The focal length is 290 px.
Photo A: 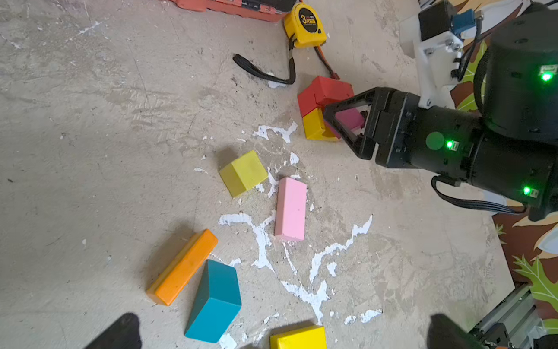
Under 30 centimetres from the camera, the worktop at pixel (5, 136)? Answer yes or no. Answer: yes
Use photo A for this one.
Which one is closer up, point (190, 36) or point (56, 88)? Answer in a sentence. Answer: When point (190, 36) and point (56, 88) are compared by distance to the camera, the closer is point (56, 88).
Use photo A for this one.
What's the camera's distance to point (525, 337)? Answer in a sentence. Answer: The picture puts point (525, 337) at a depth of 57.4 centimetres.
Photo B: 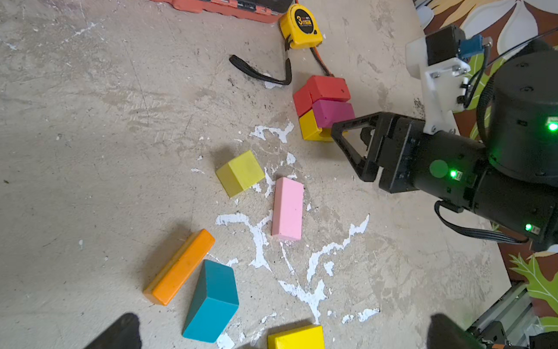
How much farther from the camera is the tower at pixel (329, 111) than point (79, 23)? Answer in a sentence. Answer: The depth gap between point (79, 23) and the farther tower at pixel (329, 111) is 9.7 centimetres.
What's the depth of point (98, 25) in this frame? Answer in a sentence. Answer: Point (98, 25) has a depth from the camera of 26.4 centimetres.
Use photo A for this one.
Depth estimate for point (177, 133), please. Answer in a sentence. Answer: The z-distance from the camera to point (177, 133) is 27.7 centimetres.
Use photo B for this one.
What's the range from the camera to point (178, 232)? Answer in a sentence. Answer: The distance between the lens and point (178, 232) is 25.6 centimetres.
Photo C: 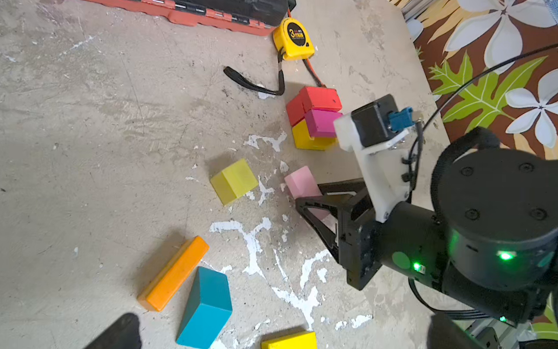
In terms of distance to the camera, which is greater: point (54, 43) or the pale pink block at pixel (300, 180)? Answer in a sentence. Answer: Between the pale pink block at pixel (300, 180) and point (54, 43), the one that lies farther from the camera is the pale pink block at pixel (300, 180).
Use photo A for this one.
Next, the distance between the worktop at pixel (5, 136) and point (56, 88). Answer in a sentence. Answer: As the crow flies, the worktop at pixel (5, 136) to point (56, 88) is 4.9 centimetres.
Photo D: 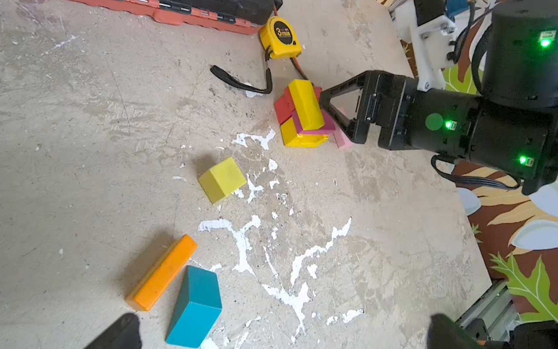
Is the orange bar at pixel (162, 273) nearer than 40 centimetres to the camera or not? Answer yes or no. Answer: yes
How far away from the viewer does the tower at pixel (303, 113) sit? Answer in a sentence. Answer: Looking through the camera, the tower at pixel (303, 113) is about 34.9 centimetres away.
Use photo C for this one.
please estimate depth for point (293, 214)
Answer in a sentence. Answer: Point (293, 214) sits 34.9 centimetres from the camera.
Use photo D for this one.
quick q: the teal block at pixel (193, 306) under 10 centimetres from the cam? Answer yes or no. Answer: no
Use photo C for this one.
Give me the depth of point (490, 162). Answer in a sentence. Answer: The distance from the camera to point (490, 162) is 16.2 centimetres.
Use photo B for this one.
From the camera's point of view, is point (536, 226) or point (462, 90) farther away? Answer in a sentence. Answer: Looking at point (462, 90) and point (536, 226), the one further back is point (462, 90).
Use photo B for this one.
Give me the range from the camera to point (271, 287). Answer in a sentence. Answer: Looking through the camera, point (271, 287) is about 29.4 centimetres away.
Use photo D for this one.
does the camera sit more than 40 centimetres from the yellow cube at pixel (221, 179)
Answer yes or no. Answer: no
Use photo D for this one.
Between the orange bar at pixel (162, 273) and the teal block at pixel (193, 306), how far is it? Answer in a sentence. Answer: The Euclidean distance from the teal block at pixel (193, 306) to the orange bar at pixel (162, 273) measures 3.6 centimetres.
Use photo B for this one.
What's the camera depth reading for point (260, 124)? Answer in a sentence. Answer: The distance from the camera to point (260, 124) is 34.2 centimetres.
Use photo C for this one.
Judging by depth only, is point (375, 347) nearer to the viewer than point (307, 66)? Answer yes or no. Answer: yes
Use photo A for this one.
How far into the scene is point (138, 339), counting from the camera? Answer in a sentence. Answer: The picture puts point (138, 339) at a depth of 9.6 centimetres.
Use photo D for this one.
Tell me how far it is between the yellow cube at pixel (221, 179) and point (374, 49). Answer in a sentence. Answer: The yellow cube at pixel (221, 179) and point (374, 49) sit about 54.5 centimetres from each other.
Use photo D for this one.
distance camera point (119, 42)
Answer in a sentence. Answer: The camera's distance to point (119, 42) comes out to 29.2 centimetres.
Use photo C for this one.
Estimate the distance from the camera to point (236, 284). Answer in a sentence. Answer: Measured from the camera, point (236, 284) is 28.3 centimetres away.
